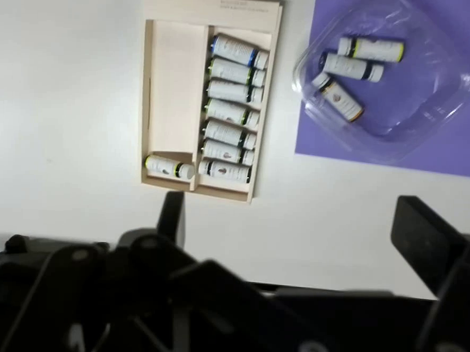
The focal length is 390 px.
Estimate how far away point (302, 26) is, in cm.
51.5
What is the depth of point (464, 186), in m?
0.54
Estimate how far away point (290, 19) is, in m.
0.52
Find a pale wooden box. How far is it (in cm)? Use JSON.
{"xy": [187, 8], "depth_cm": 51.6}
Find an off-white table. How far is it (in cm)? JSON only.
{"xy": [78, 108], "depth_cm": 61.8}
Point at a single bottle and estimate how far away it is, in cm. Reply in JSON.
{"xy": [163, 167], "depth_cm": 58.4}
